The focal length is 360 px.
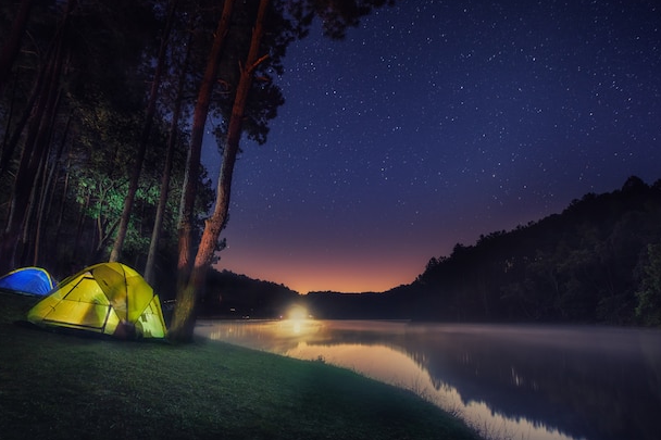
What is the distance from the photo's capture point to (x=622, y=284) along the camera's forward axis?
178 feet

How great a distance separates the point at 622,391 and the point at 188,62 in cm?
2694

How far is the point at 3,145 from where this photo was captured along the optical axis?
63.9 feet

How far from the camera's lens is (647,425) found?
11.6 metres

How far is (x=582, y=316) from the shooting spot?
208ft

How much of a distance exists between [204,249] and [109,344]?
3.90 meters

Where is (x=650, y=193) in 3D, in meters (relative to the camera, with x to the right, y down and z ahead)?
(60.96, -4.96, 68.92)

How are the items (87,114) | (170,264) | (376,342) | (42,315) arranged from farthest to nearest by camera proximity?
1. (170,264)
2. (376,342)
3. (87,114)
4. (42,315)

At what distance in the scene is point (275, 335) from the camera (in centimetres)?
3594

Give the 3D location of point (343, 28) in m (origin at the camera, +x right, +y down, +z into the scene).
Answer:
(0.49, -7.63, 14.33)

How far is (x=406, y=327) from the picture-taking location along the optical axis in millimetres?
75149

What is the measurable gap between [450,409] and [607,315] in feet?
195

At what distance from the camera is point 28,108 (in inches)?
648

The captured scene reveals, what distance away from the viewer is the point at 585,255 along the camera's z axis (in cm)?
5722

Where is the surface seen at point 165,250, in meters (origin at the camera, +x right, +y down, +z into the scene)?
(-16.29, 3.01, 35.24)

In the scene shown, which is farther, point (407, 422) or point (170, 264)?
point (170, 264)

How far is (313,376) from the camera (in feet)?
37.2

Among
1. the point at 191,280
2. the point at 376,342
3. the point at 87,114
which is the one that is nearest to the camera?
the point at 191,280

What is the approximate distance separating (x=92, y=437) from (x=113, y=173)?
73.2ft

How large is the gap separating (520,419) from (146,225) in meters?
28.9

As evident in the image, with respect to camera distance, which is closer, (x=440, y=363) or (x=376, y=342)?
(x=440, y=363)

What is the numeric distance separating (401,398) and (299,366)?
3.98m

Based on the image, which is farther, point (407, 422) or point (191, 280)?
point (191, 280)
